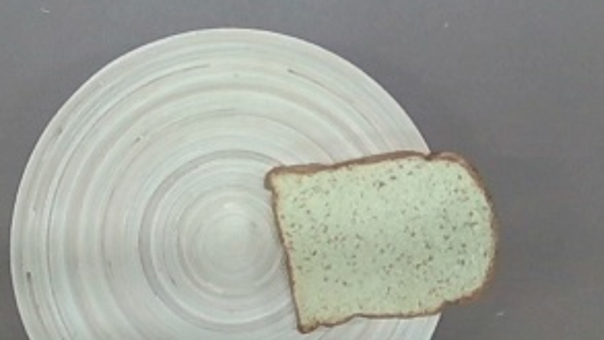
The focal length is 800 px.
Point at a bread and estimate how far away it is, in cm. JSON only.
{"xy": [388, 235], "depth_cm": 52.7}
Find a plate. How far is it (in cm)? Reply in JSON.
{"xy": [151, 285], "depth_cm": 56.9}
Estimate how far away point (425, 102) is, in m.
0.568
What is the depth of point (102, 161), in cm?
55.1
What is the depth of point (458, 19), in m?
0.560
